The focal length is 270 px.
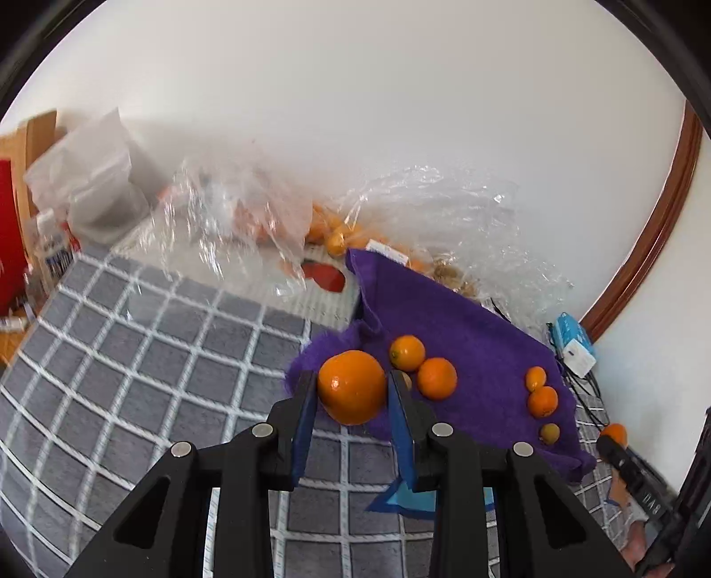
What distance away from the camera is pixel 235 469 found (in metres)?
0.06

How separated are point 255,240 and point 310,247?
0.394 ft

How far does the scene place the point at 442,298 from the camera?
0.34 meters

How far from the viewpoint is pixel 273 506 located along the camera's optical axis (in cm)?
12.8

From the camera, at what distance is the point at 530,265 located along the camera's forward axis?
38.1 cm

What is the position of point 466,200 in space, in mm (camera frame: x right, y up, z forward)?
(164, 154, 344)

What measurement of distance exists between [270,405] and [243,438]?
0.12 metres

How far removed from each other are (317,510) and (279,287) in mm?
178

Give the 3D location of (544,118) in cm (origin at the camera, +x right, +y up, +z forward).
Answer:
(32.5, 32.1, 28.8)

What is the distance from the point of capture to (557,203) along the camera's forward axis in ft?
1.25

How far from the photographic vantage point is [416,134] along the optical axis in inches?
13.41

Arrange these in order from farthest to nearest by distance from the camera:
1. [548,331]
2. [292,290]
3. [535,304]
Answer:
[548,331] > [535,304] > [292,290]

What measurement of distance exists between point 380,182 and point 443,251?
14.2cm

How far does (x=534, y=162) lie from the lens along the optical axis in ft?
1.12

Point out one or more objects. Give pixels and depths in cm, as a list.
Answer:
- purple cloth [467, 338]: 33.8 cm
- grey checked bedspread [155, 356]: 16.5 cm

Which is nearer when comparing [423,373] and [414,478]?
[414,478]

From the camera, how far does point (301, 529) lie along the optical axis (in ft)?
0.41

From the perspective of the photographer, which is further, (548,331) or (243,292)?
(548,331)
